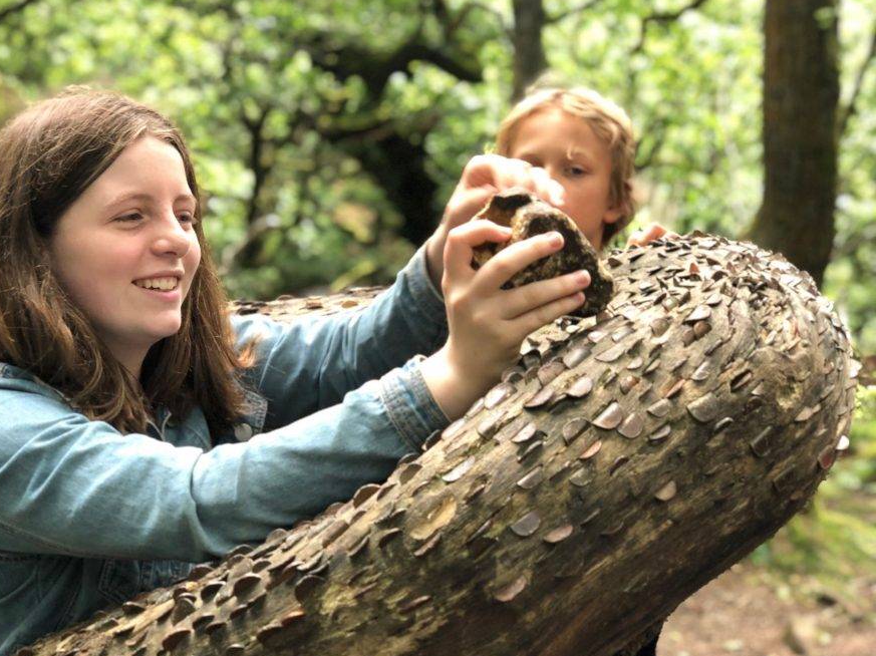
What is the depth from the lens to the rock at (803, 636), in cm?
598.8
